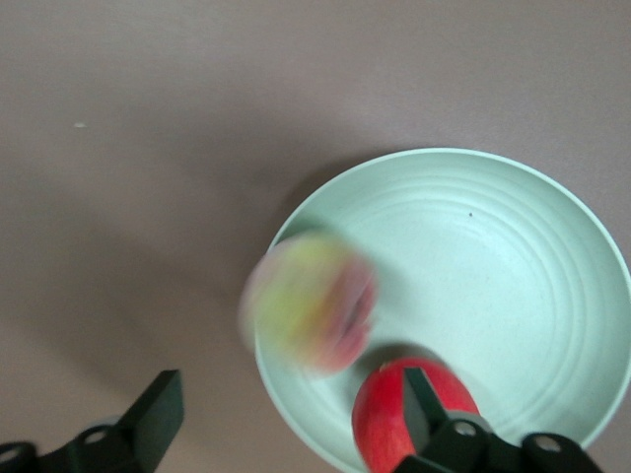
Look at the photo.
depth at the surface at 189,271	28 cm
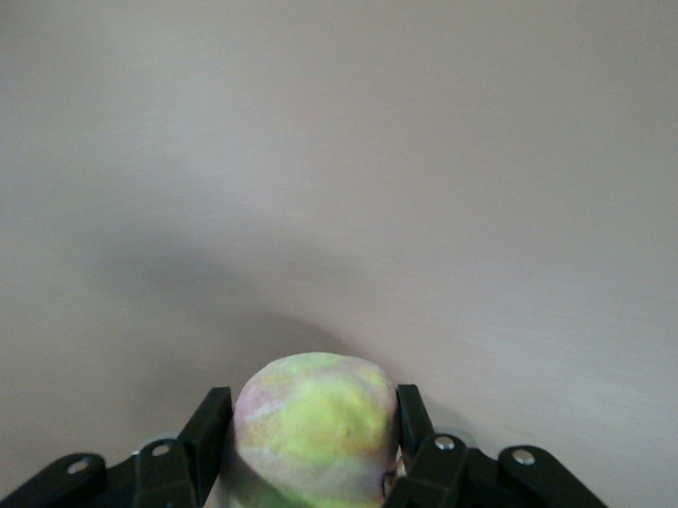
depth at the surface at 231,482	13 cm
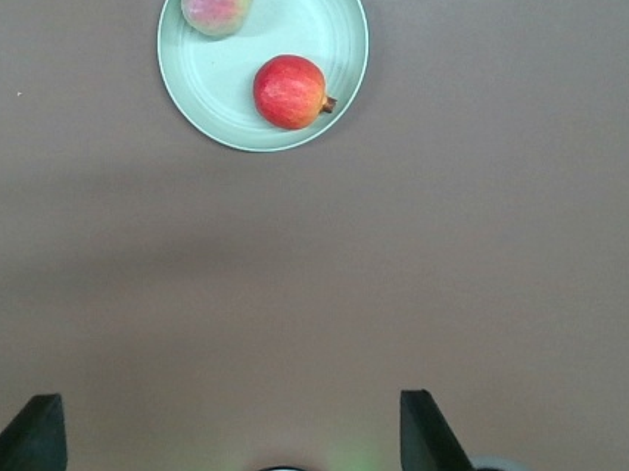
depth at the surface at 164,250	67 cm
